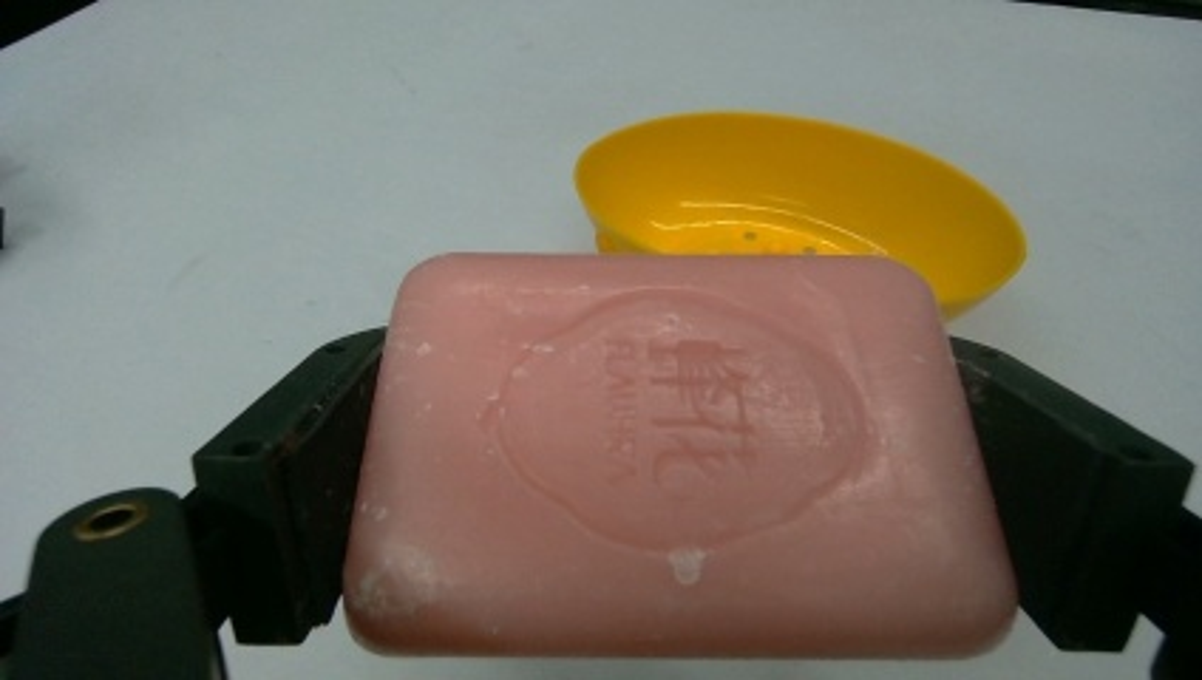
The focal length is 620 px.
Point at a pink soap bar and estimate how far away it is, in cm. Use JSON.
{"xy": [673, 480], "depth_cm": 6.9}
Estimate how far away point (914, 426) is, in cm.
7.3
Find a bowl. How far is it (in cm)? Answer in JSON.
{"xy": [698, 182], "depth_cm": 21.4}
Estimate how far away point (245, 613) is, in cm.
6.6
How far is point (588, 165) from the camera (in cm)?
19.9
